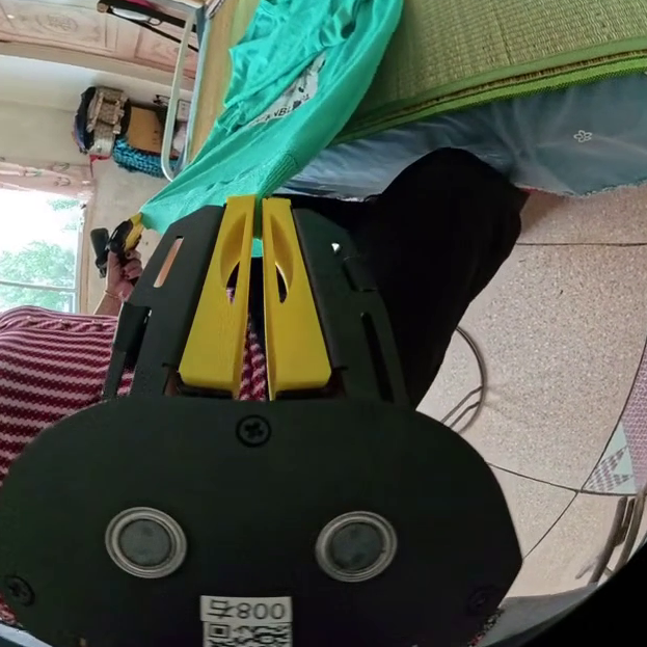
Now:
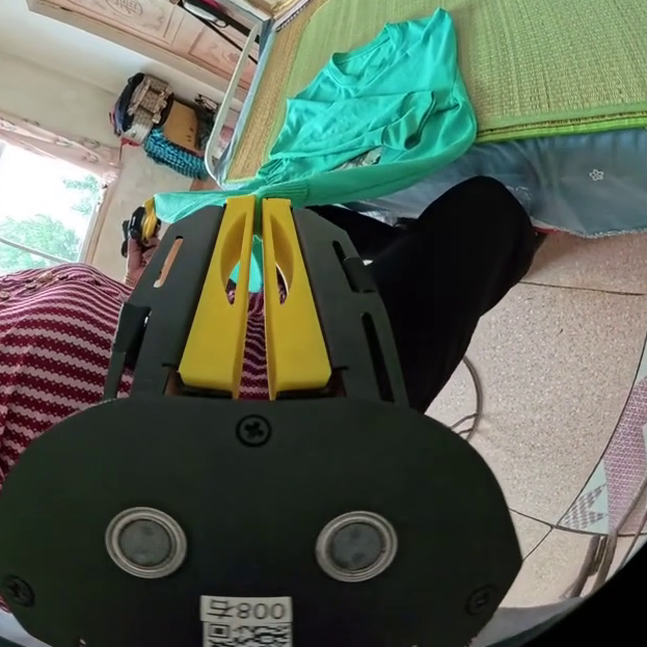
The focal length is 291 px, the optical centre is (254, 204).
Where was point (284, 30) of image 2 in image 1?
[217, 14]
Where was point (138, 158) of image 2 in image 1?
[111, 170]
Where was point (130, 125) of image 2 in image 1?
[92, 141]
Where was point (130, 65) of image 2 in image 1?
[80, 81]
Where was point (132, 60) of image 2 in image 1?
[81, 76]
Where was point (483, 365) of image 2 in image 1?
[481, 335]
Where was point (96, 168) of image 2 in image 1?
[70, 191]
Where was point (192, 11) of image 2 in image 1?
[124, 16]
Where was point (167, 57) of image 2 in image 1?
[114, 65]
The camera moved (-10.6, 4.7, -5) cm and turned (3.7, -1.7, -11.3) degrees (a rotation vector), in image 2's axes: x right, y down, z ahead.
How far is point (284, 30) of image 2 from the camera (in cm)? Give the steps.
In image 1: (217, 14)
Lens distortion: too large to triangulate
Depth by eye ≈ 119.0 cm
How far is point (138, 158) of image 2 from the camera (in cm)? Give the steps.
In image 1: (111, 170)
Lens distortion: too large to triangulate
Depth by eye ≈ 289.9 cm
